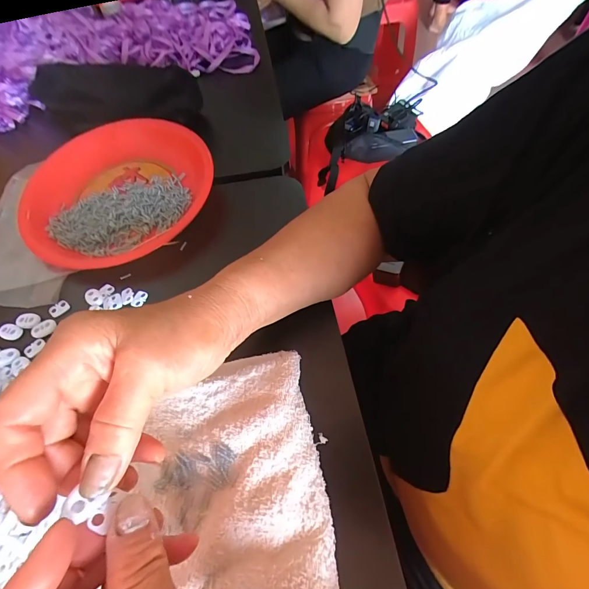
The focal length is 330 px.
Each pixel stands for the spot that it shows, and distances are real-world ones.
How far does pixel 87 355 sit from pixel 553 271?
0.381 metres

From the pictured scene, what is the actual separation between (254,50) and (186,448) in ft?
2.045

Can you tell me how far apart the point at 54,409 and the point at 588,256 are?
16.08 inches

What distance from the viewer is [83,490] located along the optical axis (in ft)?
0.497

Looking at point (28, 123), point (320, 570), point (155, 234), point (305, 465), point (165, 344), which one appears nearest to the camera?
point (165, 344)

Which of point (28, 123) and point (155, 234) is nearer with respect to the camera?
point (155, 234)

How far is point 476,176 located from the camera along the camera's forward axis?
0.281 metres

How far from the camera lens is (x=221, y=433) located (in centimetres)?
24.9

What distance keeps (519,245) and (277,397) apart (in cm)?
26.6

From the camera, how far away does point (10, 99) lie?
511mm

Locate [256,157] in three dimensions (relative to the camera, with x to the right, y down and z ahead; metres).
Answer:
(-0.070, -0.248, 0.591)

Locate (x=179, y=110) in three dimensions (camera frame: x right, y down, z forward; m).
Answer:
(-0.184, -0.293, 0.518)

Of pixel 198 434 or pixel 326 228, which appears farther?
pixel 326 228

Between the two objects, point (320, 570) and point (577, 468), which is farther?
point (320, 570)

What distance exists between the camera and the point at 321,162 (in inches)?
39.96

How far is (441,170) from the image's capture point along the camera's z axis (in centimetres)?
28.8

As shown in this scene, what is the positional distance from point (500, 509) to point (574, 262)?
0.225 meters

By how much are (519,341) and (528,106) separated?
6.72 inches

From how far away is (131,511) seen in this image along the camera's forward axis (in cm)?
15.3

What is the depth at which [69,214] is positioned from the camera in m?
0.391

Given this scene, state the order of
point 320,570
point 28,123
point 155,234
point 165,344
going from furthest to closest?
point 28,123, point 155,234, point 320,570, point 165,344

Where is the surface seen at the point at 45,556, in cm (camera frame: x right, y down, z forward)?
(-10.1, 10.6, 13.2)

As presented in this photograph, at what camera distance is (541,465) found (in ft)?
0.611
